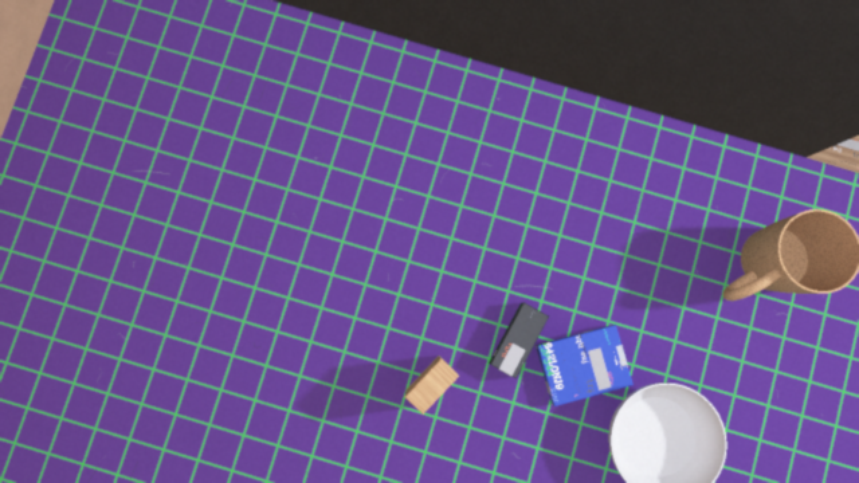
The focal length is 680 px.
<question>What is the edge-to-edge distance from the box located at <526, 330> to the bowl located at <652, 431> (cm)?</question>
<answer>9.1 cm.</answer>
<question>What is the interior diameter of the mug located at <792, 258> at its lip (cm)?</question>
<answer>6.8 cm.</answer>
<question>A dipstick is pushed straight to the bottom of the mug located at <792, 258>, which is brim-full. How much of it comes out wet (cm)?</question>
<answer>7.0 cm.</answer>
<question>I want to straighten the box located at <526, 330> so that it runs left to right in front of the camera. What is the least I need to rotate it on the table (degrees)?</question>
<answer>61°.</answer>
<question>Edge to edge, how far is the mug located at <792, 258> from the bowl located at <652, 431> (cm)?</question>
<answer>8.5 cm.</answer>
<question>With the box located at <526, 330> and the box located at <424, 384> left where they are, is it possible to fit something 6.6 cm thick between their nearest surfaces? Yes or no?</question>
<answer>No.</answer>
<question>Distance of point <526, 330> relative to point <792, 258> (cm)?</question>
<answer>26.5 cm.</answer>
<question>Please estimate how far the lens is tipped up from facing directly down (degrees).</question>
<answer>7°.</answer>
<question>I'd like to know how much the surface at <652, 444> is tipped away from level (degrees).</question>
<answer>0°.</answer>
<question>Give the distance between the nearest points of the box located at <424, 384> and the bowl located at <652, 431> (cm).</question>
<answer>14.4 cm.</answer>
